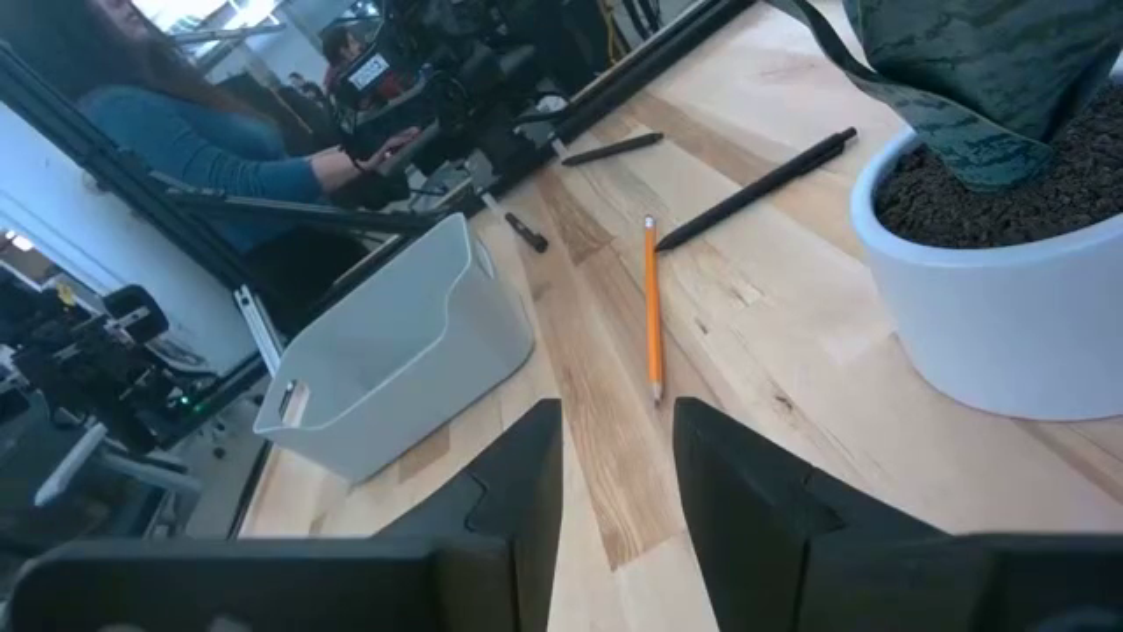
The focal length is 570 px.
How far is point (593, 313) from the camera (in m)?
0.399
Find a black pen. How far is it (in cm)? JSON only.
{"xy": [829, 148], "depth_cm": 36.3}
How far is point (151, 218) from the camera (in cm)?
65.5
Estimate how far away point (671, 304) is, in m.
0.356
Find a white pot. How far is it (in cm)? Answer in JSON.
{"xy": [1008, 313], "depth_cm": 16.4}
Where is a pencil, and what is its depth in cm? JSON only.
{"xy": [650, 220], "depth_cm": 43.7}
